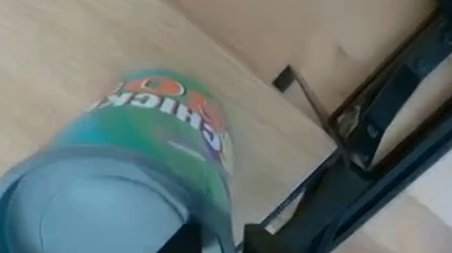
- how far is the can at pixel 90,205 off the gripper line vertically in the hand cam
- 0.5 cm up
- find the forward offset of the can at pixel 90,205 from the fingertips along the approach axis
- 0.7 cm
- What's the horizontal offset of the can at pixel 90,205 from the tool tip in this view?
- 3.6 cm to the left
